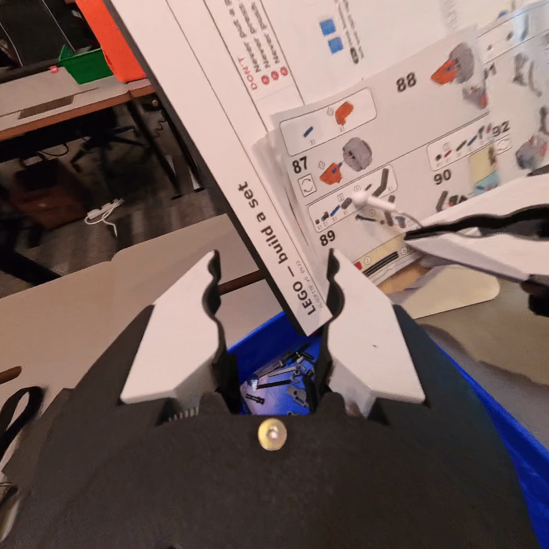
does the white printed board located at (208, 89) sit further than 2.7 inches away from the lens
Yes
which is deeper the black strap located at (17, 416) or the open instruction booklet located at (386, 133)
The black strap
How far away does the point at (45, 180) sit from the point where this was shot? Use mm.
1586 millimeters
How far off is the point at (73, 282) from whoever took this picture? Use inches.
17.4 inches
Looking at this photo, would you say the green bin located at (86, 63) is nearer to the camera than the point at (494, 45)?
No
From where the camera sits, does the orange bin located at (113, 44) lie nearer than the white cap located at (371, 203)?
No
